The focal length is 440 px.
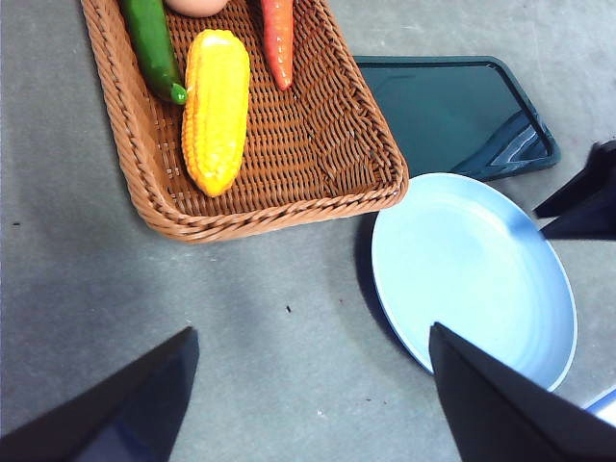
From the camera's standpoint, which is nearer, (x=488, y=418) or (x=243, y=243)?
(x=488, y=418)

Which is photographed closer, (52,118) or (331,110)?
(52,118)

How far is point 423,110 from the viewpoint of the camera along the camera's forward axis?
0.477 m

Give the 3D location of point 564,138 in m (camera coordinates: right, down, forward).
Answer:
(0.317, -0.119, 0.559)

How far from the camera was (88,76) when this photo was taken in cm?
34.9

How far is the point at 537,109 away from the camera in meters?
0.567

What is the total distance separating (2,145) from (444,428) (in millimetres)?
371

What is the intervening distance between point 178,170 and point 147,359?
24.8cm

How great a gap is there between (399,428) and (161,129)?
0.283 meters

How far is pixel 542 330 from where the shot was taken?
0.395 m

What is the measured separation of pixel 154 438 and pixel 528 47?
710 mm

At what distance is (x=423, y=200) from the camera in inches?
16.05

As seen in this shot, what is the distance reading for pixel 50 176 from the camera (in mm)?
303

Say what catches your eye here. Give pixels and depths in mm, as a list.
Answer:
- carrot (277, 39): 383 mm
- basket (318, 155): 378 mm

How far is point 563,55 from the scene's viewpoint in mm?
662

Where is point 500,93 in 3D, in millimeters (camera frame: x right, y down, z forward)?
(229, -171, 545)

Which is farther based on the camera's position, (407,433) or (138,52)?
(138,52)

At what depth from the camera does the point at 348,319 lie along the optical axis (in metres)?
0.335
